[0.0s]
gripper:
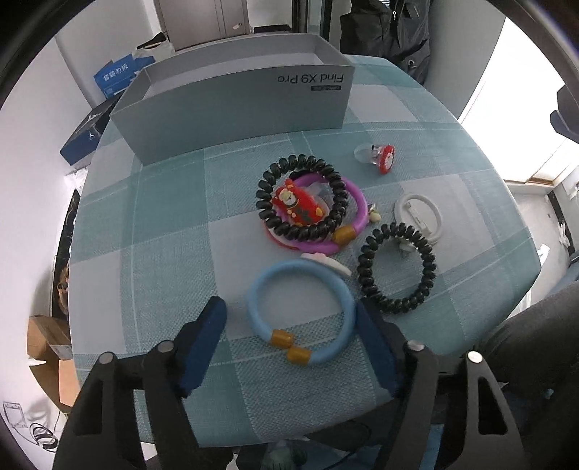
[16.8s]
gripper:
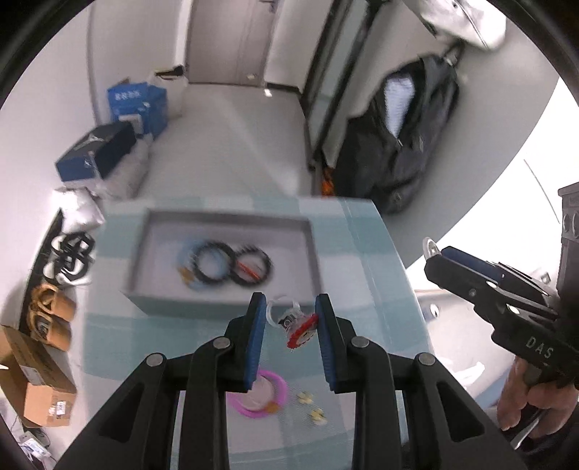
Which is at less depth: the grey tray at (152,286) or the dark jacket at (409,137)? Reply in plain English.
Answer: the grey tray
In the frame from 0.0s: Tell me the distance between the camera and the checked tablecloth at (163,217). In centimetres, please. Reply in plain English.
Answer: Looks like 13.9 cm.
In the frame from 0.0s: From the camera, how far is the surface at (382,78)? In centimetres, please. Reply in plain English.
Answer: About 21.3 cm.
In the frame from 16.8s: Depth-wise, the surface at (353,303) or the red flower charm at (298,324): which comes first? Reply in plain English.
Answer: That's the red flower charm at (298,324).
